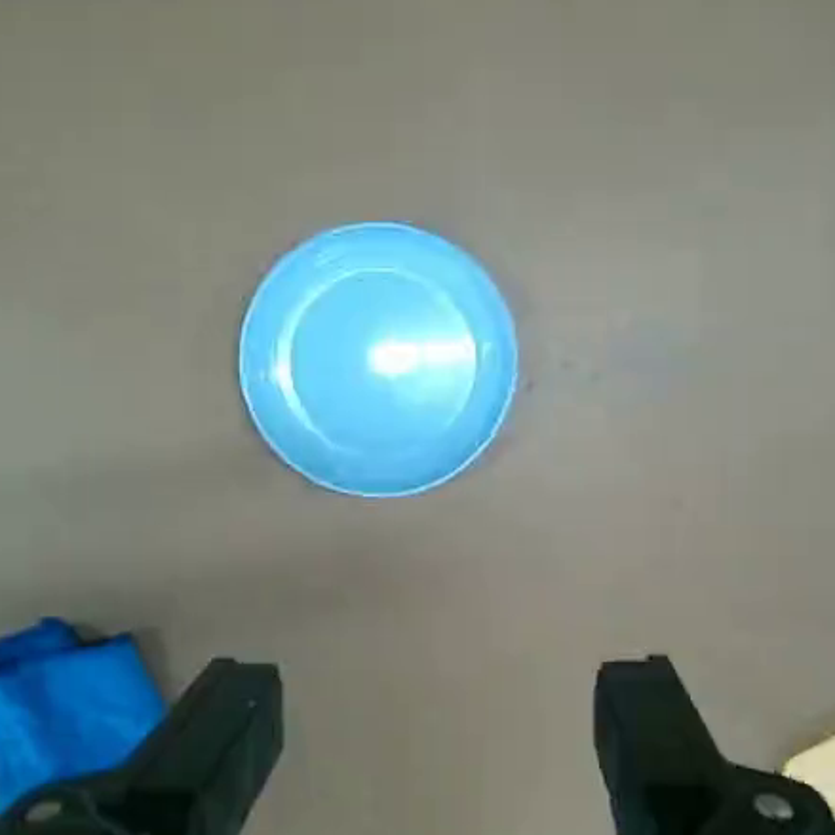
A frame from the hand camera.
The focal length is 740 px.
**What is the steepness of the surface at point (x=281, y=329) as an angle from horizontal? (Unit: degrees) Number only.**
26

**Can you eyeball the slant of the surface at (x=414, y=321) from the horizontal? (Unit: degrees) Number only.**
0

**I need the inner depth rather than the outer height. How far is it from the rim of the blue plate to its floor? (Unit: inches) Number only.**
0.6

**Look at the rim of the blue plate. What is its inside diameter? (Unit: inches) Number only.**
7.2

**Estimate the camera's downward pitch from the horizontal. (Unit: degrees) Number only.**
87

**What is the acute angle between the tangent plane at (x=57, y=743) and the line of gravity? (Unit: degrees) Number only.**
60

